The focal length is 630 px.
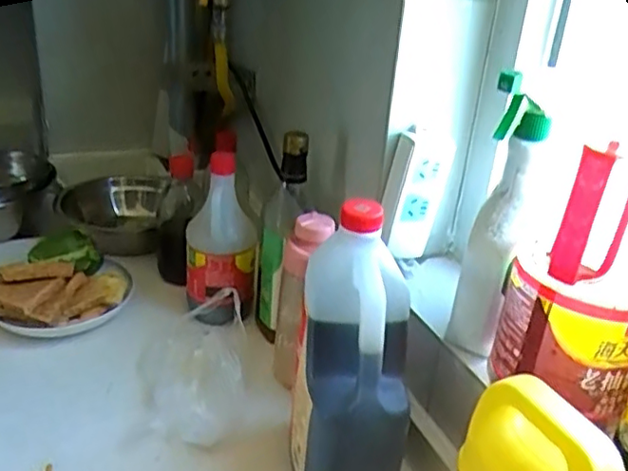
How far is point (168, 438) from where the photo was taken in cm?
61.6

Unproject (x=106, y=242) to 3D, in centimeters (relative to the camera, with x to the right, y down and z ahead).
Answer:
(-35.1, 1.2, 107.5)

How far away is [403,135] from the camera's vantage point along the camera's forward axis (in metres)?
0.656

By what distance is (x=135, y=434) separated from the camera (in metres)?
0.624

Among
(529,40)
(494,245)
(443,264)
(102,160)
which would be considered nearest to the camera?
(494,245)

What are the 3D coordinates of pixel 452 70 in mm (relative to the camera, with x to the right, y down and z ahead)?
(143, -170, 655)

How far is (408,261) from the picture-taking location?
695 millimetres

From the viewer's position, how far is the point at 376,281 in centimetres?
50.5

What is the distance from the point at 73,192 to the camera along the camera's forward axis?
3.897 ft

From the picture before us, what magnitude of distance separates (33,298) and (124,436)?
0.237 m

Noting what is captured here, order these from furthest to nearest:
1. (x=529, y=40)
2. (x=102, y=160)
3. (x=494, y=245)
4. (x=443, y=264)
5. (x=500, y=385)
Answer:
(x=102, y=160) > (x=443, y=264) > (x=529, y=40) > (x=494, y=245) > (x=500, y=385)

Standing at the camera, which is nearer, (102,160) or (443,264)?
(443,264)

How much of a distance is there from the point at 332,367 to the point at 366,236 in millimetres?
112

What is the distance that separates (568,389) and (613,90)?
0.362 meters

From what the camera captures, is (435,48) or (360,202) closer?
(360,202)

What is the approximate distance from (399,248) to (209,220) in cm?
23.5

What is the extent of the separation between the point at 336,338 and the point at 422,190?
0.686 ft

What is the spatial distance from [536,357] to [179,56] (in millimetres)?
954

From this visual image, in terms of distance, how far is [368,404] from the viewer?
49.5 cm

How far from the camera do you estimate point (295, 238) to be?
0.668 m

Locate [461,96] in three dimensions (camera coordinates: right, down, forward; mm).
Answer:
(154, -145, 662)

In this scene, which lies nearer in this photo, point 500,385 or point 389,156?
point 500,385

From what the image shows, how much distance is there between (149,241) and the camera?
3.563 feet
